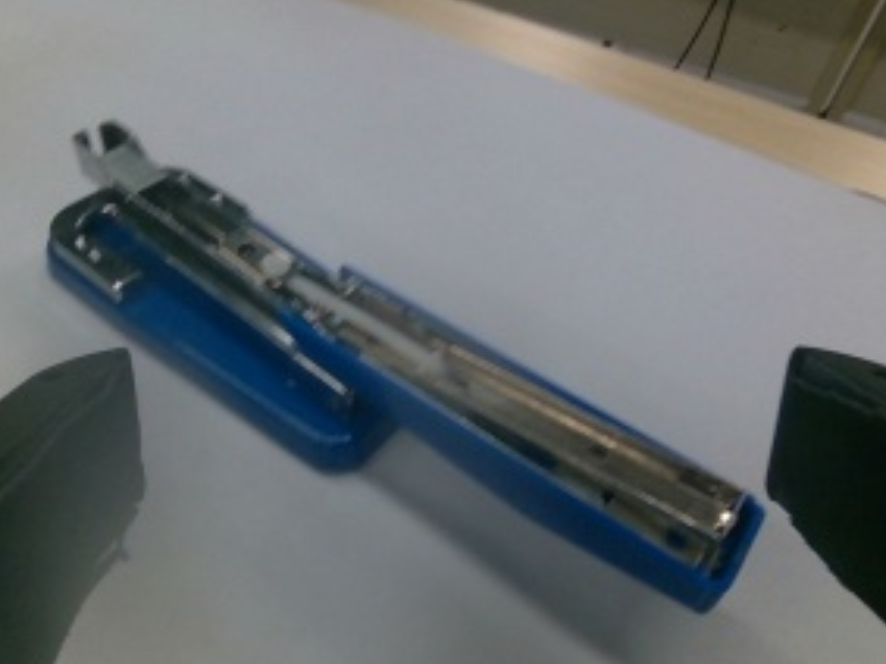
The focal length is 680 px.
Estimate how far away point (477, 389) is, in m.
0.152
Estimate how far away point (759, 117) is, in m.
0.357
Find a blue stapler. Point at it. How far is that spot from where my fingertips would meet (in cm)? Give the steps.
Where the fingertips would meet: at (447, 367), depth: about 11.2 cm
Blue stapler: at (327, 358), depth: about 16.8 cm
Forward = object depth - fingertip depth = 16.8 - 11.2 = 5.6 cm
Right of the fingertips: about -2.5 cm
Down from the fingertips: about 0.1 cm
Straight-line distance = sqrt(forward^2 + right^2 + down^2) = sqrt(5.6^2 + (-2.5)^2 + 0.1^2) = 6.1 cm
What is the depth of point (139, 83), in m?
0.317
